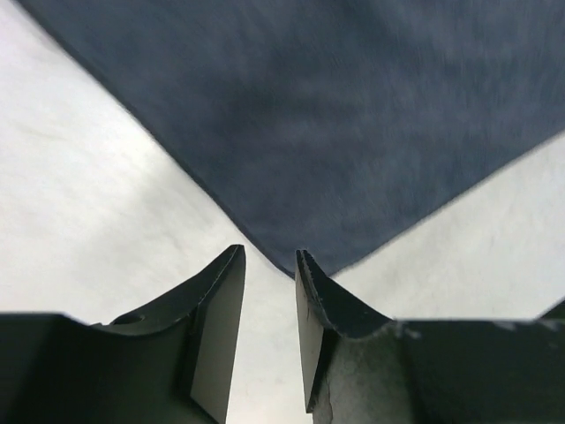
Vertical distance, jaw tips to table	8.9 cm
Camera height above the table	22.0 cm
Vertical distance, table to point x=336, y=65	0.0 cm
